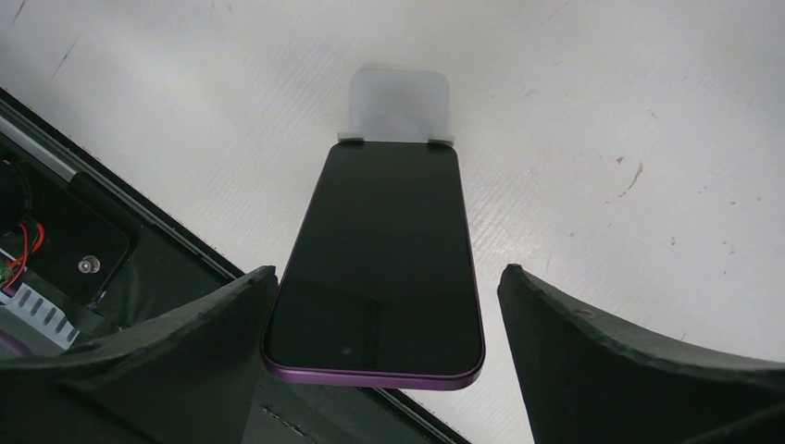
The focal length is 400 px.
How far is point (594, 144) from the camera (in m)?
0.275
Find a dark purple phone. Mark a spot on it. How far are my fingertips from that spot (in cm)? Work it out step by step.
Where the fingertips would meet: pixel (389, 273), depth ≈ 14.9 cm
Dark purple phone: pixel (374, 326), depth ≈ 12.6 cm
Forward = object depth − fingertip depth = 12.6 − 14.9 = -2.3 cm
Right of the fingertips ≈ -0.4 cm
Down from the fingertips ≈ 1.4 cm
Straight-line distance = √(forward² + right² + down²) = √((-2.3)² + (-0.4)² + 1.4²) = 2.7 cm
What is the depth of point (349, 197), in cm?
18.3
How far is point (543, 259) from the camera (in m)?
0.288
